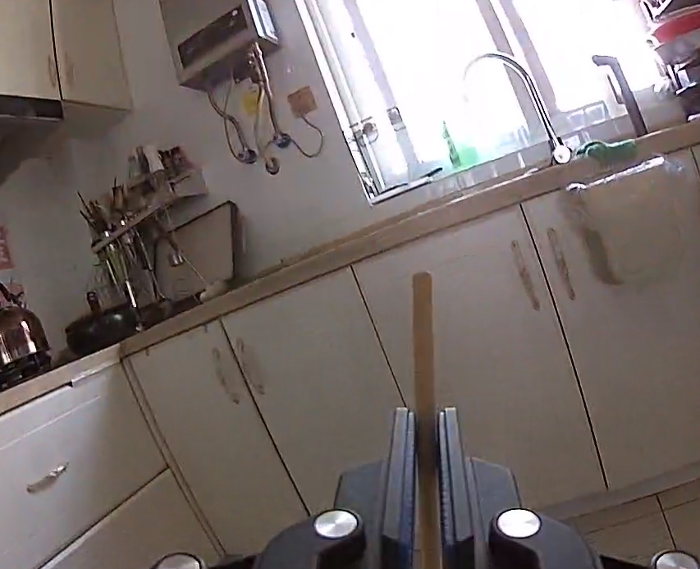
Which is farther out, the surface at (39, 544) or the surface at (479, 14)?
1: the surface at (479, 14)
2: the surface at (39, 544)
1
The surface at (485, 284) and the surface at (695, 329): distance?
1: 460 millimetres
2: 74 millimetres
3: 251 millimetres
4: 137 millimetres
1
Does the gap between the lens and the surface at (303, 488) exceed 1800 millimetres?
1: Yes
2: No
2
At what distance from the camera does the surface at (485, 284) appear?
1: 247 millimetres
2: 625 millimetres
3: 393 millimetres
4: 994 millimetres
4
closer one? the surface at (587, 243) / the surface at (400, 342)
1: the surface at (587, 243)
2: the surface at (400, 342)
1
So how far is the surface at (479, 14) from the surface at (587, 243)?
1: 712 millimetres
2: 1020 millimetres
2
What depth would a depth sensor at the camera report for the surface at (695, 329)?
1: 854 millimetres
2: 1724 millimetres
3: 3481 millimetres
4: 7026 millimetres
1
